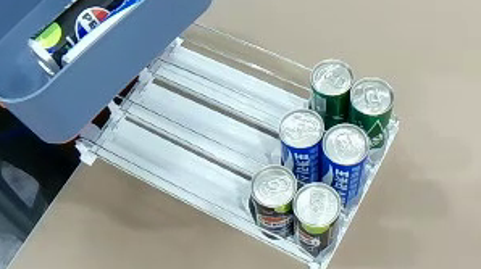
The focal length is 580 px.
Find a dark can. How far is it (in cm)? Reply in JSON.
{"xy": [317, 202], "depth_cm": 62.3}
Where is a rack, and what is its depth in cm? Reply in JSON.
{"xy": [192, 129], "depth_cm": 81.7}
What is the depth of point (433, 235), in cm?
72.2
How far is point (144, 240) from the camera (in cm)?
75.2
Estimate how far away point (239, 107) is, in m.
0.826
